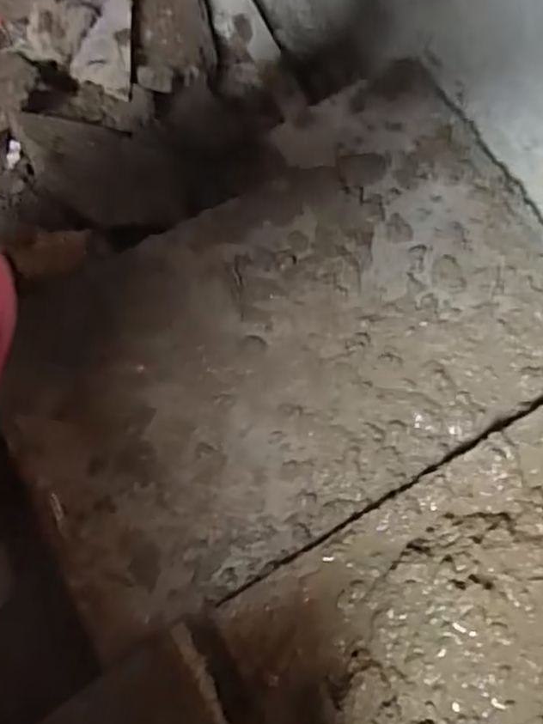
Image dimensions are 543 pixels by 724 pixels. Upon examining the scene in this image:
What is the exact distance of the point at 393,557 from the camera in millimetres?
609

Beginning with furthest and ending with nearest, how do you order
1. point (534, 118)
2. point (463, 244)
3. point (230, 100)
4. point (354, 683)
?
1. point (230, 100)
2. point (463, 244)
3. point (534, 118)
4. point (354, 683)

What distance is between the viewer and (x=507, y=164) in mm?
761

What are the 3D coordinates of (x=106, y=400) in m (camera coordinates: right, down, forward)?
(-0.166, 0.038, 0.695)

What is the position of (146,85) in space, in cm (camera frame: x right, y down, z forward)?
(-17.9, -39.7, 95.1)

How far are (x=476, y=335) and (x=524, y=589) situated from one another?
246 mm

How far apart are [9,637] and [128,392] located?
0.32 metres

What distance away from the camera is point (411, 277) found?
702mm

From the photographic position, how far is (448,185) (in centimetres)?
73.7

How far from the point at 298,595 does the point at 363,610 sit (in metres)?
0.06

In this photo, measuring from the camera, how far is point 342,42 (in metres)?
0.98

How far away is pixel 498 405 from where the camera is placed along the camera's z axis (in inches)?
25.90

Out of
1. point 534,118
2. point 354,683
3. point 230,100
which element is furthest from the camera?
point 230,100

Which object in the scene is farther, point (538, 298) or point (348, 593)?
point (538, 298)

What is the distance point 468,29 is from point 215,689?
69.4 cm

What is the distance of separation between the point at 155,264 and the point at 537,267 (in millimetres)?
407

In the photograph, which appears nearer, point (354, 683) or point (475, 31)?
point (354, 683)

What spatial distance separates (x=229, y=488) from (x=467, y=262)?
33.9 cm

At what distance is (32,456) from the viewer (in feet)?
2.26

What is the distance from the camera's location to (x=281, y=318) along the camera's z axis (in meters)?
0.70

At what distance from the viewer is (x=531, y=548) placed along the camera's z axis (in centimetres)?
57.0

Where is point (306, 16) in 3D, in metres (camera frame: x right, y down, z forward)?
(0.055, -0.551, 1.037)

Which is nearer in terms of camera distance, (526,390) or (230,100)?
(526,390)
